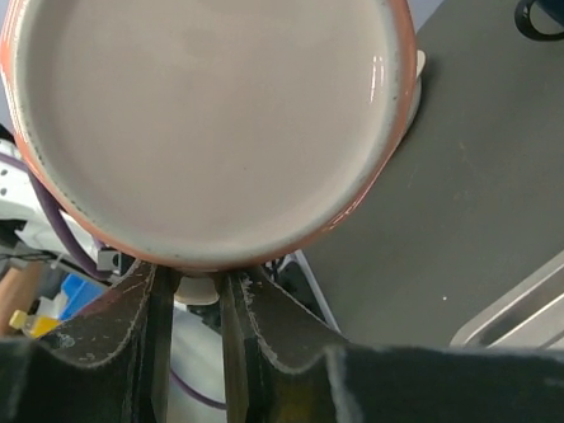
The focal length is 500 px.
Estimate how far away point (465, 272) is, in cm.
42.5
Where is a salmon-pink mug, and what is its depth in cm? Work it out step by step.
Position in the image: (208, 48)
Endpoints: (1, 69), (414, 69)
Size in the image = 414 − 1 = 413 px
Actual size ≈ 7.8 cm
Distance = focal length × actual size / size in the image = 500 × 7.8 / 413 = 9.4 cm
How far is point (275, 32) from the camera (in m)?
0.091
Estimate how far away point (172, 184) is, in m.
0.100
